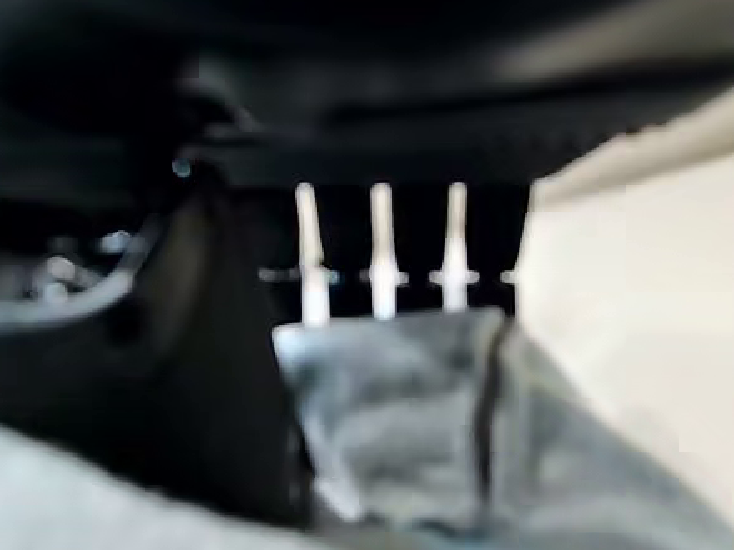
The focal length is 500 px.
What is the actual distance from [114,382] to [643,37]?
65 mm

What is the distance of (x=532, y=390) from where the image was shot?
3.90 inches

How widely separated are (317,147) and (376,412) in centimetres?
5.4

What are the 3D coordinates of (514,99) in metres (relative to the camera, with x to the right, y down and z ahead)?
(0.016, -0.019, 0.055)

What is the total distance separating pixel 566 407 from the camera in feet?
0.318

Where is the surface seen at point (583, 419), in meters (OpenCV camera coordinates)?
(0.043, 0.029, 0.096)

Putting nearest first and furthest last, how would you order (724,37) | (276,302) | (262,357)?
(724,37), (262,357), (276,302)

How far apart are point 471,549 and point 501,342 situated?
43mm

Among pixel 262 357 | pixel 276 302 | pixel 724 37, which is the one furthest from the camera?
pixel 276 302

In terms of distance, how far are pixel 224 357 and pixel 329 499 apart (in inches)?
1.58

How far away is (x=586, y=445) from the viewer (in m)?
0.091

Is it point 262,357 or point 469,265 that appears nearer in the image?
point 262,357

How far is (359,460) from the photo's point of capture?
0.301 feet

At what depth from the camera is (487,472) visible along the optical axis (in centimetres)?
8.8

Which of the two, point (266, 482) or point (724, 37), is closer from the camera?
point (724, 37)

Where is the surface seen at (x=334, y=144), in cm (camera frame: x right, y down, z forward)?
(-0.4, -1.6, 6.3)

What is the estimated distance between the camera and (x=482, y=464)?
3.50 inches

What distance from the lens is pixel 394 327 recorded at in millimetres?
106

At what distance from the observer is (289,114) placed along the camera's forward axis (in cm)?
5.5

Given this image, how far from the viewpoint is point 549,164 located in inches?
2.85

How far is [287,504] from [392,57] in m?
0.066

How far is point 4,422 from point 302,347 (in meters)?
0.051

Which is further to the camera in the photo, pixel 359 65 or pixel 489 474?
pixel 489 474
